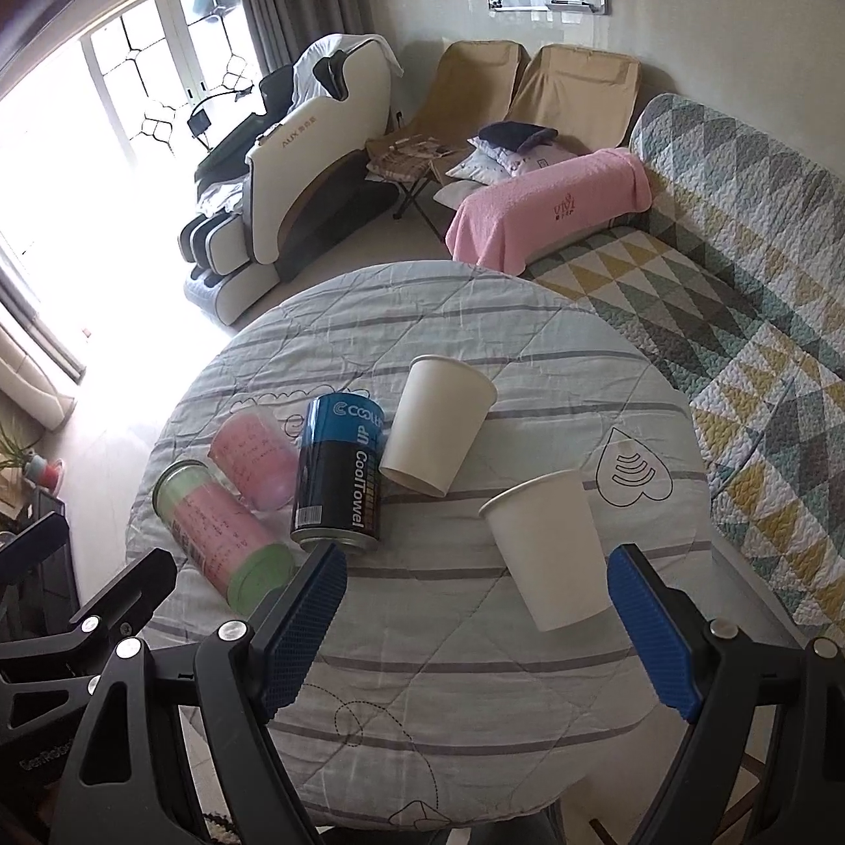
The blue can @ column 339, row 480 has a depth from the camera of 25.9 cm.
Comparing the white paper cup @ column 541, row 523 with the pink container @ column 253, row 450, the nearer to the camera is the white paper cup.
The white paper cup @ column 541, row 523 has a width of 5.8 cm.
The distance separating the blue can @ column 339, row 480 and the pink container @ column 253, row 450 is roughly 8.7 cm.
